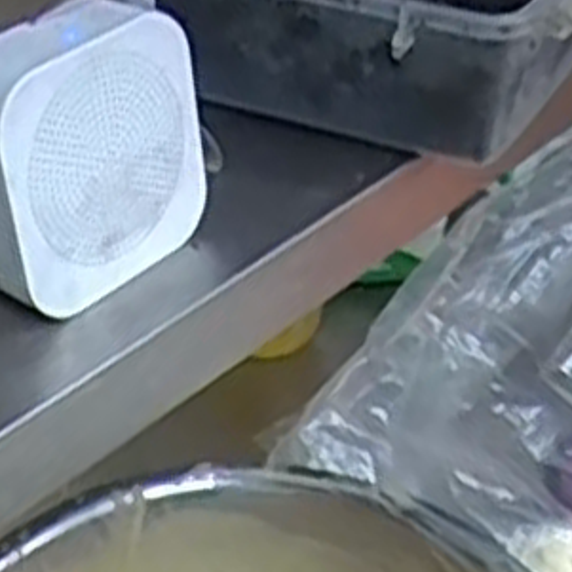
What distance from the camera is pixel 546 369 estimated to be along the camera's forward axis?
78.8 centimetres

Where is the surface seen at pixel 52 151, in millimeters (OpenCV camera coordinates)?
(-77, -44, 445)

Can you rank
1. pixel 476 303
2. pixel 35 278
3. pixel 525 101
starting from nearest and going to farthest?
1. pixel 35 278
2. pixel 525 101
3. pixel 476 303

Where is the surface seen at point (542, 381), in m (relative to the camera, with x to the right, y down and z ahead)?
(0.150, 0.056, 0.787)

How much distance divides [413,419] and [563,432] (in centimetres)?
8.9

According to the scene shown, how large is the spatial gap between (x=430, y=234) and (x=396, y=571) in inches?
14.04

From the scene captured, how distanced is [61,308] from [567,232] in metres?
0.47

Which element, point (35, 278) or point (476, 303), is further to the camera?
point (476, 303)

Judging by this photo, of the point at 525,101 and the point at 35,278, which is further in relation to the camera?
the point at 525,101

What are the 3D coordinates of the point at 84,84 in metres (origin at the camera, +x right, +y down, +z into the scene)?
(-0.067, -0.067, 0.450)

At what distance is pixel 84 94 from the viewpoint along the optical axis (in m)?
0.45

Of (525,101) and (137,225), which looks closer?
(137,225)

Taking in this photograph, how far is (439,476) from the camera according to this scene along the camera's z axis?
72.7 cm

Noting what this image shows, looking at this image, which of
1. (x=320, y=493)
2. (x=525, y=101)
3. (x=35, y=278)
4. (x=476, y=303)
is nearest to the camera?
(x=35, y=278)

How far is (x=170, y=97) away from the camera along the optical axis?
48.4 cm

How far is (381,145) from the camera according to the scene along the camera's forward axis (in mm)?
565

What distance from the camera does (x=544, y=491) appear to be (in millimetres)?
742

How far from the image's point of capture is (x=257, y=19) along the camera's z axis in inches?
22.30

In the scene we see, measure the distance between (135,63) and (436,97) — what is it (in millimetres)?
137

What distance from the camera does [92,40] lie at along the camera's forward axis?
44.9 cm

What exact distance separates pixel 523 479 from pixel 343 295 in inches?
10.69

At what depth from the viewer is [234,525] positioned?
69.2 centimetres

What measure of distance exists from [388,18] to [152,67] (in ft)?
0.34
